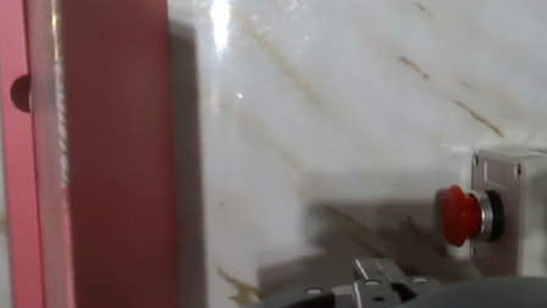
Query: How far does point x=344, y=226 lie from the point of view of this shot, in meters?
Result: 0.357
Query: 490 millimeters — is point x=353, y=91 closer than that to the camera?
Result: yes
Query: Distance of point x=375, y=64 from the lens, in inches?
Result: 13.7
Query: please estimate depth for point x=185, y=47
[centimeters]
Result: 34.5
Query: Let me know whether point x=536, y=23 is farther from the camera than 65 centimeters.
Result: no
